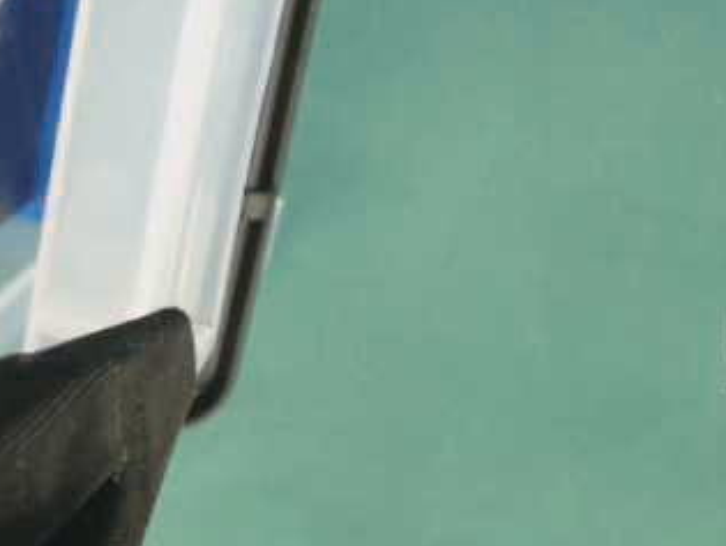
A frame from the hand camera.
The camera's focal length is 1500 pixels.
Which of the spot at (563,192) or the spot at (266,109) is the shorter distance from the camera?
A. the spot at (563,192) B. the spot at (266,109)
B.
Camera-to-spot at (678,372) range?
A. 751 millimeters B. 2845 millimeters C. 1462 millimeters D. 386 millimeters
D.
Tell me the distance from the camera to the spot at (711,540).
A. 238 millimeters B. 670 millimeters C. 399 millimeters
C.
How far into the scene is the spot at (358,494), counting from the camera?
A. 657 millimeters B. 412 millimeters
B.
Give the depth of the spot at (609,63) relative to the camera.
A. 364 millimeters B. 550 millimeters
A.
